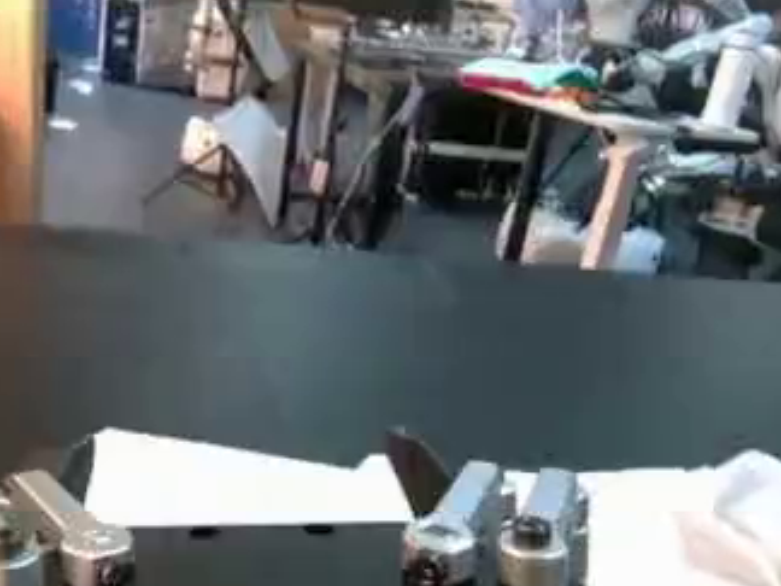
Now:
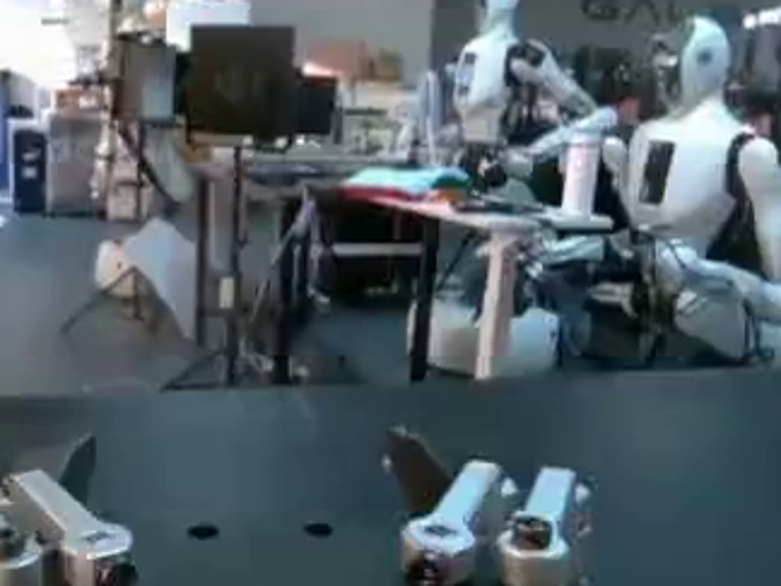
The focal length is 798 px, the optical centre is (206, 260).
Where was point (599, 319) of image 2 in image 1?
[706, 247]
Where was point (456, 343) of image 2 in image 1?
[553, 252]
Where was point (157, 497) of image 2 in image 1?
[289, 345]
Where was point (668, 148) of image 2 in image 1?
out of view
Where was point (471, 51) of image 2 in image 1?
out of view
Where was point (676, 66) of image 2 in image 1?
out of view
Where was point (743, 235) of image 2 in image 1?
out of view
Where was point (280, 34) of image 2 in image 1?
out of view
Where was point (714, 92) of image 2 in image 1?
out of view
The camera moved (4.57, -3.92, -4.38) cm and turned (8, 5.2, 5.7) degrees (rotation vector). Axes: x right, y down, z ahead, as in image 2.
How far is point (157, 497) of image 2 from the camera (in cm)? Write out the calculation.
In image 1: (289, 345)
Lens distortion: small
Corrected for the turn = (289, 345) rotated by (-8, -5.2, -5.7) degrees = (231, 454)
Shift in x = 231 - 157 = 74 px
Pixels from centre = 231 - 206 = 25 px
Depth = (focal length * move right - pixels from centre * move ahead) / shift = (798 * 4.57 - 25 * (-4.38)) / 74 = (3646.86 - (-109.5)) / 74 = 3756.36 / 74 = 50.8 cm
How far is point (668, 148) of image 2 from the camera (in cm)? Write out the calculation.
In image 1: out of view, so can't triangulate
Depth: about 206.5 cm
